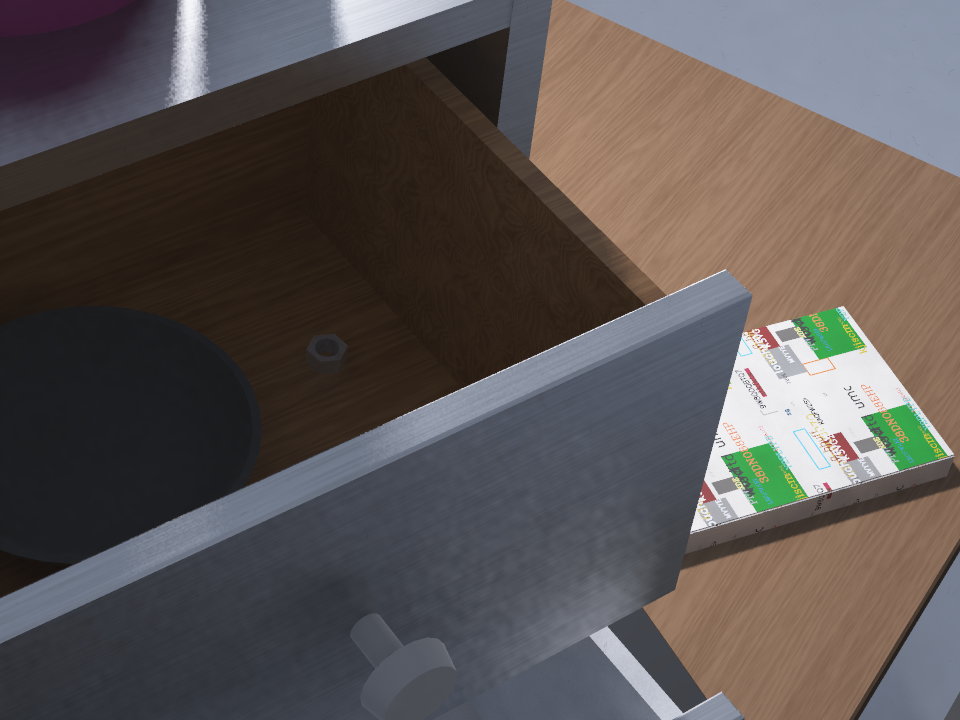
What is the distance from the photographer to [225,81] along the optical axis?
61.0 cm

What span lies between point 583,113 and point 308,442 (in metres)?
0.95

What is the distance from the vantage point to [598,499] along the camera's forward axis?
622 millimetres

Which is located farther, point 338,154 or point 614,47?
point 614,47

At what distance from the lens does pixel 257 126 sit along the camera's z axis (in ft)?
2.48

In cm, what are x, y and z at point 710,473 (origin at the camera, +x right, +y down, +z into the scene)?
(14.8, 7.3, 136.1)

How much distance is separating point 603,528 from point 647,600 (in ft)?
0.20

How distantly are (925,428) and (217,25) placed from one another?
87.6 centimetres

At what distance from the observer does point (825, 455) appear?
1381mm

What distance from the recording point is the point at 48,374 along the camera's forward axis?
0.72 meters

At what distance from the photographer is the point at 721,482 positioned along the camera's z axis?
1356 millimetres

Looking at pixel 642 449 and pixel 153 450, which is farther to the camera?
pixel 153 450

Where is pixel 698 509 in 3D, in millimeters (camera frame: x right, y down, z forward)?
(138, 95, 1339)

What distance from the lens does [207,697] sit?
563 millimetres

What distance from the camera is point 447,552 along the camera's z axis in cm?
58.9

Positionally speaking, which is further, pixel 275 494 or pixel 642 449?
pixel 642 449

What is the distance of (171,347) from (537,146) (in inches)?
35.66
